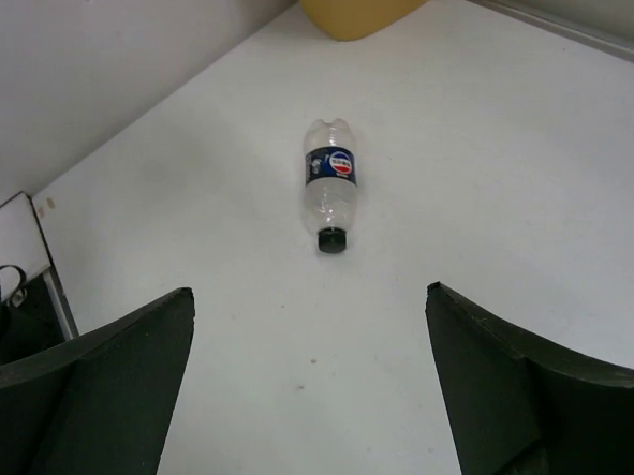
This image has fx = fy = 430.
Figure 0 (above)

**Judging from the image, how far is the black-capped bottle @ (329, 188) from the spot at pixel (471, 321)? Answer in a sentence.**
The 3D distance between the black-capped bottle @ (329, 188) and the spot at pixel (471, 321) comes to 35.3 cm.

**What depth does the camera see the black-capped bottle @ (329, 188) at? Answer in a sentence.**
The camera depth at the black-capped bottle @ (329, 188) is 44.8 cm.

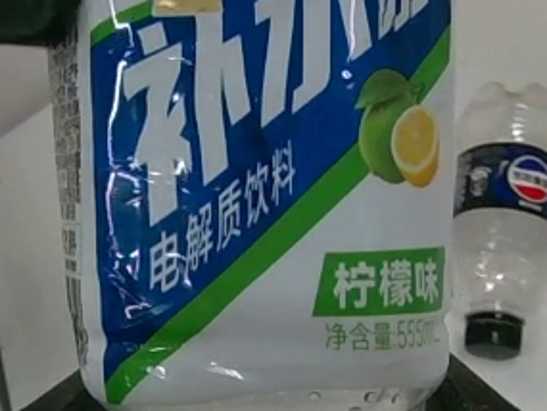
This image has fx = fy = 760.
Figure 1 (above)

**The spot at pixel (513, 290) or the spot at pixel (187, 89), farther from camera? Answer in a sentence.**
Between the spot at pixel (187, 89) and the spot at pixel (513, 290), the one that lies farther from the camera is the spot at pixel (513, 290).

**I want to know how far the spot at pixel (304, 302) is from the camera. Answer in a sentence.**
The spot at pixel (304, 302) appears at a camera distance of 10.0 cm.

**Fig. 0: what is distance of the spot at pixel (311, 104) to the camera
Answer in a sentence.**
From where the picture was taken, the spot at pixel (311, 104) is about 59.5 cm away.

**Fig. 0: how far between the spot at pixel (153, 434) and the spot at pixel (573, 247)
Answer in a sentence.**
Going straight from the spot at pixel (153, 434) to the spot at pixel (573, 247) covers 39.6 cm.

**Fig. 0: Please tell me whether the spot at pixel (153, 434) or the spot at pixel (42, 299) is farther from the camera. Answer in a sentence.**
Depth comparison of the spot at pixel (153, 434) and the spot at pixel (42, 299): the farther is the spot at pixel (42, 299).

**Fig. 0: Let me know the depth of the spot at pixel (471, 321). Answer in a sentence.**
The camera sees the spot at pixel (471, 321) at a depth of 10.4 cm.

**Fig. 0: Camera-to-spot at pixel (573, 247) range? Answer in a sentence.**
The spot at pixel (573, 247) lies at roughly 38.7 cm from the camera.

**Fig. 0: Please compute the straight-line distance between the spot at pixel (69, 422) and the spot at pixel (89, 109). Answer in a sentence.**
distance from the spot at pixel (69, 422) to the spot at pixel (89, 109) is roughly 71.7 cm

